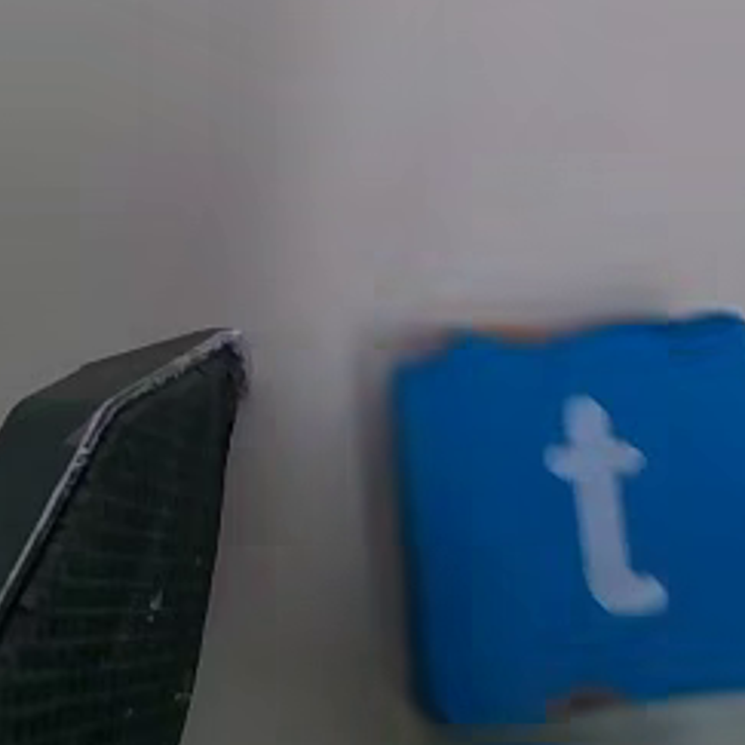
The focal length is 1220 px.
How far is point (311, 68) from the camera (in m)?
0.115
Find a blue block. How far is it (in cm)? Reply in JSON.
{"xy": [599, 547], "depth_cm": 9.3}
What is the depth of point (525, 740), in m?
0.098
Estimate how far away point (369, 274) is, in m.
0.110
